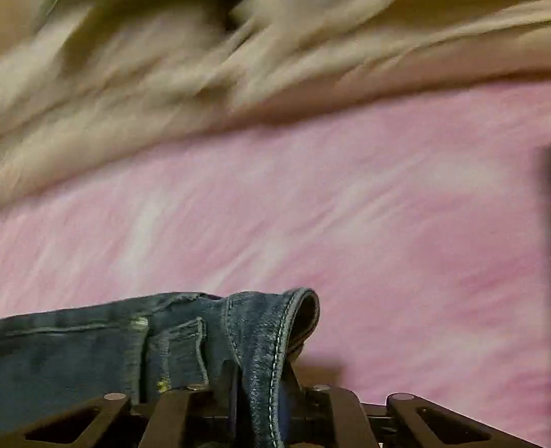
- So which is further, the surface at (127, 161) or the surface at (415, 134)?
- The surface at (127, 161).
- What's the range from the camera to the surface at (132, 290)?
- ~29.9 centimeters.
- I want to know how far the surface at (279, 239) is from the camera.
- ~29.6 centimeters.
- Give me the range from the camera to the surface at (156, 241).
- ~33.1 centimeters.
